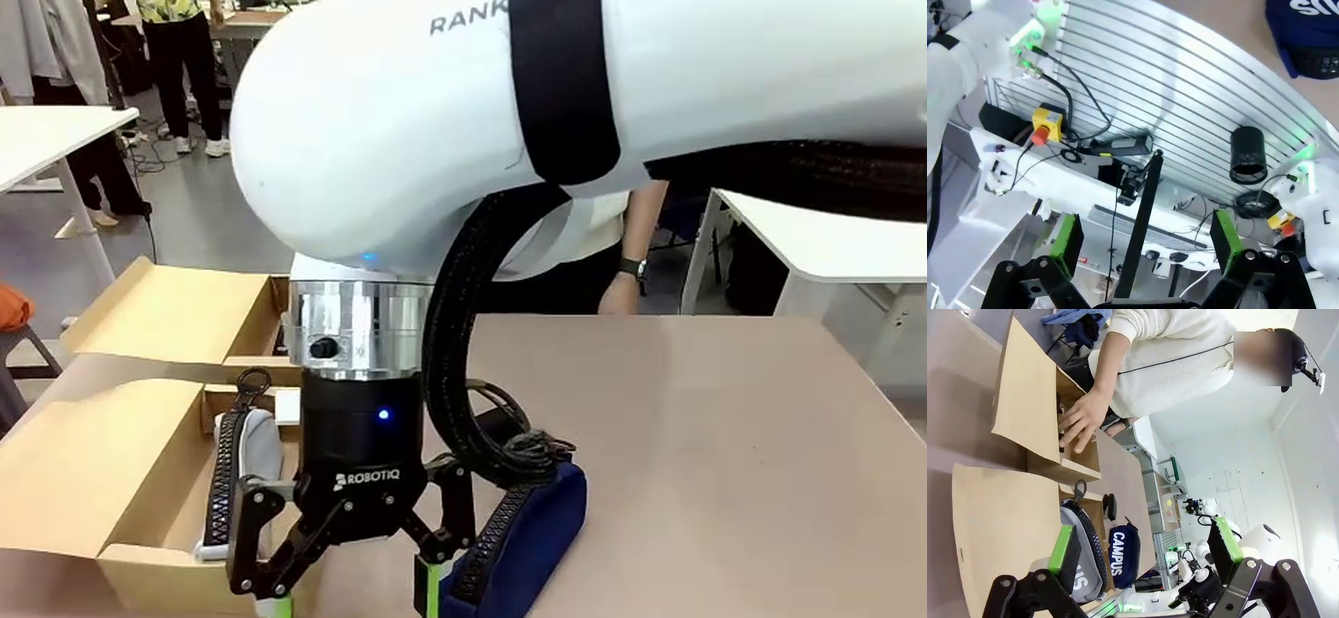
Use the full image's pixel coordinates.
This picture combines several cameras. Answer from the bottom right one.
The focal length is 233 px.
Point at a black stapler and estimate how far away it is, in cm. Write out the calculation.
Position in the image: (1110, 506)
Opposite edges: (1108, 494), (1111, 520)
Span in pixels = √((1111 − 1108)² + (520 − 494)²) = 26 px
Real span ≈ 8.9 cm
Depth = focal length × real span ÷ span in pixels = 233 × 8.9 ÷ 26 = 79.8 cm
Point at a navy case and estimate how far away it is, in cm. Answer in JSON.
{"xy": [1119, 548], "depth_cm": 73.2}
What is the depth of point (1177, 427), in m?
3.700
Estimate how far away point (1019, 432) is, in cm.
30.5
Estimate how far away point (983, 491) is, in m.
0.257
